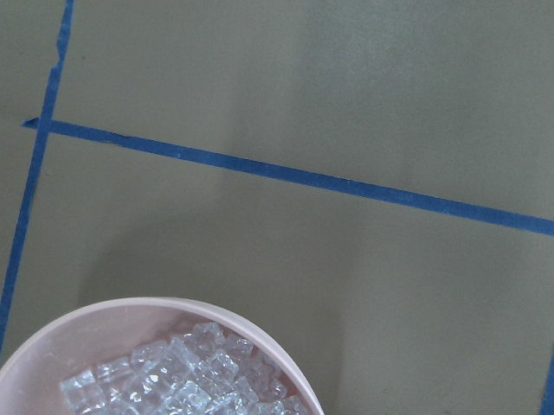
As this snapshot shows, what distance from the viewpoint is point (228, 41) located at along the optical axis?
30.0 cm

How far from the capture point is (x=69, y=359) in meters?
0.254

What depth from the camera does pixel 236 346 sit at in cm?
26.8

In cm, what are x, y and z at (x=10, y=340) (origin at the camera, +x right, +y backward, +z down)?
(-21.2, -31.6, 10.7)

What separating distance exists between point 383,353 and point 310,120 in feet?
0.571

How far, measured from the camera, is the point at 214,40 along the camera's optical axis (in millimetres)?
301

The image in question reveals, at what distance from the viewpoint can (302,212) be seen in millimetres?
290

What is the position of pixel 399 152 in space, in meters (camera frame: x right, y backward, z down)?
(0.086, -0.283, -0.038)

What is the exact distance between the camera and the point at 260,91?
0.296m

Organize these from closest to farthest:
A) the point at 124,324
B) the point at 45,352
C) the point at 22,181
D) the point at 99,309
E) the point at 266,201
the point at 99,309 < the point at 45,352 < the point at 124,324 < the point at 266,201 < the point at 22,181

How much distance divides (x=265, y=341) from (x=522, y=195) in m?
0.201

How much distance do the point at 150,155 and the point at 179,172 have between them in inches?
1.06

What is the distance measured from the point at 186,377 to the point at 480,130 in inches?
10.15

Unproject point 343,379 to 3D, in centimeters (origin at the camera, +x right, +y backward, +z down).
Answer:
(4.6, -28.4, 12.3)

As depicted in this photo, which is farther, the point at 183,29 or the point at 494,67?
the point at 183,29

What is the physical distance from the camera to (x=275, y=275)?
0.291 meters

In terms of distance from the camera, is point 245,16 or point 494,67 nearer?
point 494,67

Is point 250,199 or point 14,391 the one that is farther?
point 250,199

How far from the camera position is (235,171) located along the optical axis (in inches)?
11.70

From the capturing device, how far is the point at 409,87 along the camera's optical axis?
0.284 metres

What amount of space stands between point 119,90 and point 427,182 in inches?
9.45

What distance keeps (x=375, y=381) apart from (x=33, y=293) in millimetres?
269

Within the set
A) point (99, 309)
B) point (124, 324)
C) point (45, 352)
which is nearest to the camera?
point (99, 309)
